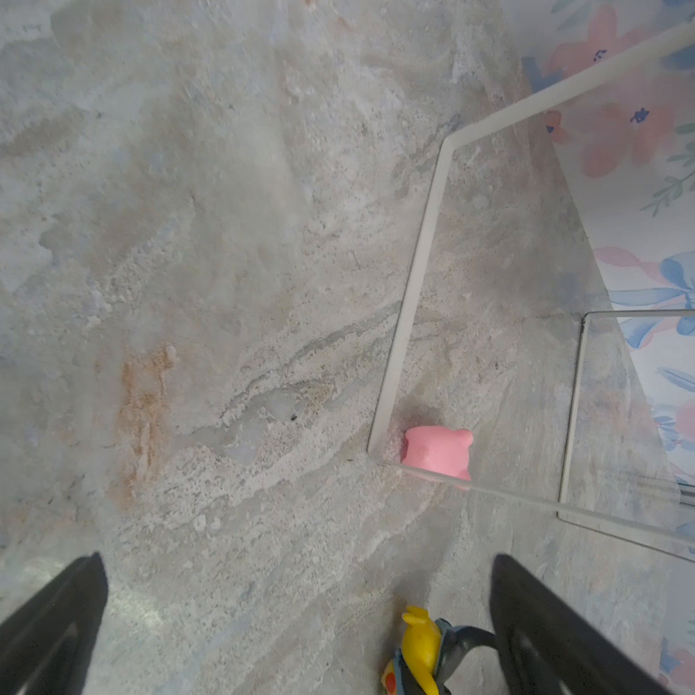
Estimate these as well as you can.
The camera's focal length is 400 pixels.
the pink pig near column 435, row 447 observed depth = 8.8 inches
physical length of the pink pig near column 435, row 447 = 1.5 inches
